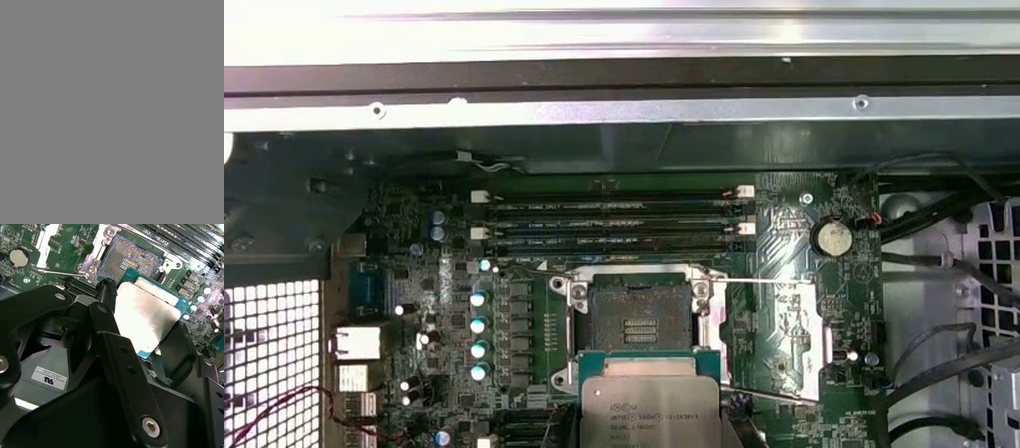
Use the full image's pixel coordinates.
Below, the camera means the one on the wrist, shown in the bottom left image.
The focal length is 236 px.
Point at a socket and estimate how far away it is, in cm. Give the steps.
Location: (130, 256)
Endpoints: (105, 254), (154, 278)
Apparent size = sqrt((154 - 105)**2 + (278 - 254)**2) = 55 px
True size ~ 6.2 cm
Distance = focal length * true size / apparent size = 236 * 6.2 / 55 = 26.6 cm
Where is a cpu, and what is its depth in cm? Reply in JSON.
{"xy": [141, 317], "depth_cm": 15.2}
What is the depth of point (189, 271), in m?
0.27
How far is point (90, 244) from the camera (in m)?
0.26
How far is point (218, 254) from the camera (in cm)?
25.2
